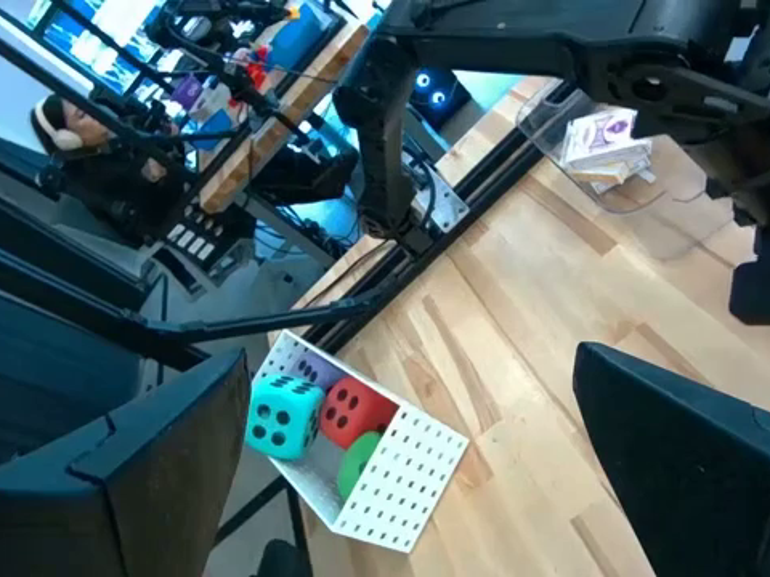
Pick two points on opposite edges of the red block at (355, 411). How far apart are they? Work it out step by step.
Real size ~ 7.3 cm
Opposite edges: (337, 442), (370, 389)
Size in pixels = sqrt((370 - 337)**2 + (442 - 389)**2) = 62 px
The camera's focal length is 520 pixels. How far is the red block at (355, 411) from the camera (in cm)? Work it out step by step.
Distance = focal length * real size / size in pixels = 520 * 7.3 / 62 = 61.2 cm
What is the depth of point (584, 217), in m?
0.638
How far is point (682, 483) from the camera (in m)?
0.076
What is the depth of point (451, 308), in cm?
71.5
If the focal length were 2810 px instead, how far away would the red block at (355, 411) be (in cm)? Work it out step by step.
Distance = focal length * real size / size in pixels = 2810 * 7.3 / 62 = 330.9 cm
